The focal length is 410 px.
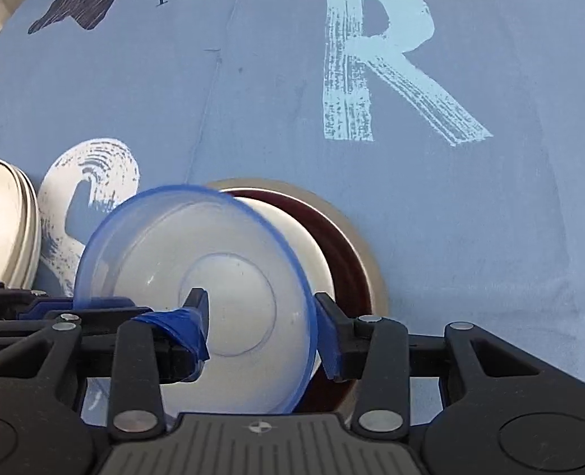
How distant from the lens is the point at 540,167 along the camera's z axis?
240 millimetres

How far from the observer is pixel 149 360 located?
7.7cm

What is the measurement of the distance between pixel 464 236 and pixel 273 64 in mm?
198

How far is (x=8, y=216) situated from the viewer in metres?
0.272

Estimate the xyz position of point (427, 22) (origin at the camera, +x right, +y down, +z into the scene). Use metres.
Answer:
(0.119, -0.179, 0.309)

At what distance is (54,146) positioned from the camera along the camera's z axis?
0.326m

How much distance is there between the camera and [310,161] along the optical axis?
0.890ft

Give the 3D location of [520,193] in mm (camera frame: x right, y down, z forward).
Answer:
(144, -25, 236)

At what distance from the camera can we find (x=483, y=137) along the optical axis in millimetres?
256

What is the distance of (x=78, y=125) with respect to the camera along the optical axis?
0.330 metres

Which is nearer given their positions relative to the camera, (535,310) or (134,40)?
(535,310)

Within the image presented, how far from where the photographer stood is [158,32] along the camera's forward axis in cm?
36.6

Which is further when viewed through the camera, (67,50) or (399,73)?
(67,50)

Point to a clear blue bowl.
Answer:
(161,274)

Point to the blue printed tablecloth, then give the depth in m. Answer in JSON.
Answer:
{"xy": [374, 145], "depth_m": 0.268}

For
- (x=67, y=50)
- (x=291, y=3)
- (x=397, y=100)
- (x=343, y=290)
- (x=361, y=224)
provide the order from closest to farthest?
(x=343, y=290)
(x=361, y=224)
(x=397, y=100)
(x=291, y=3)
(x=67, y=50)

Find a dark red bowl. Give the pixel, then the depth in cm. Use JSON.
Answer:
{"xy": [344, 263], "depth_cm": 19.3}

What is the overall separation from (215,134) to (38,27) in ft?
1.250

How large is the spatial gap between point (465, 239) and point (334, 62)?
170 mm

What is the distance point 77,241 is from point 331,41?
0.836 ft

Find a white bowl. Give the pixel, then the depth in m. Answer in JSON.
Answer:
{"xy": [301, 236], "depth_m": 0.191}
